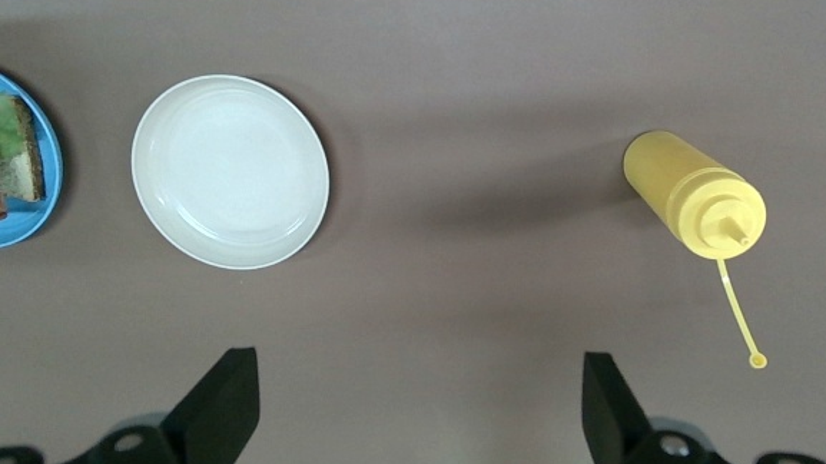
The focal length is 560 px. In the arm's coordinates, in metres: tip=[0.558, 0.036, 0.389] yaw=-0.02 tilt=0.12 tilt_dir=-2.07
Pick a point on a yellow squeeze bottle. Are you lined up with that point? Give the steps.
Yellow squeeze bottle: pixel (707, 205)
Where the gripper would land: (468, 138)
Gap right in the image ≈ 0.171 m
Gap up in the image ≈ -0.019 m
Image right, in the arm's axes = (cos(yaw), sin(yaw)) = (cos(-0.02), sin(-0.02)) = (1.000, -0.020)
Image up, in the arm's axes = (-sin(yaw), cos(yaw)) = (0.020, 1.000)
Move = gap right × image right + gap up × image up = 0.171 × (1.000, -0.020) + (-0.019) × (0.020, 1.000) = (0.171, -0.022) m
Goal = tip + move = (0.558, 0.036) + (0.171, -0.022) = (0.729, 0.014) m
Length of the move = √(0.171² + (-0.022)²) = 0.172 m
Lined up (within 0.02 m)? 0.172 ≥ 0.02, so no
